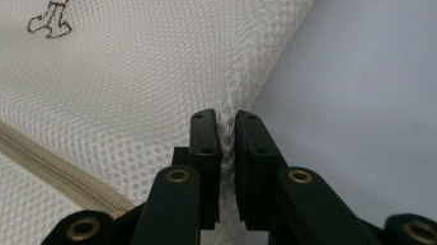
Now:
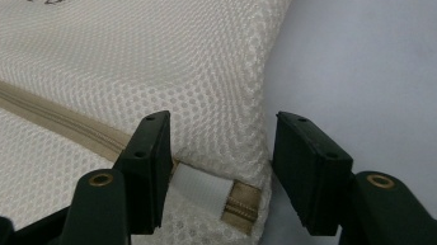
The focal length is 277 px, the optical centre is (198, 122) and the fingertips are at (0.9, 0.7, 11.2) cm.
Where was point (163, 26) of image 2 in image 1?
[158, 70]
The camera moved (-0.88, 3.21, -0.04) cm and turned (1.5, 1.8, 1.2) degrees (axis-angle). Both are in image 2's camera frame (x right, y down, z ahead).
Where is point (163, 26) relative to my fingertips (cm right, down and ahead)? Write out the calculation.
Match in image 1: (158, 70)
Lens distortion: small
Corrected for the turn = (158, 70) rotated by (-1.5, -1.8, -1.2) degrees = (148, 78)
Parallax in y = 78 - 26 = 52 px
Pixels from centre = 78 - 122 = -44 px
Depth = (focal length · move down - pixels from centre · move ahead) / parallax = (277 · 3.21 - (-44) · (-0.04)) / 52 = (889.17 - 1.76) / 52 = 887.41 / 52 = 17.1 cm
Right of the camera = (x - centre x) · depth / focal length = (163 - 198) · 17.1 / 277 = -2.2 cm
Down from the camera = (y - centre y) · depth / focal length = (26 - 122) · 17.1 / 277 = -5.9 cm
Offset = (right, down, depth) - fingertips = (-2.2, -5.9, 17.1) - (0.9, 0.7, 11.2) = (-3.1, -6.6, 5.9) cm
Between the fingers? no
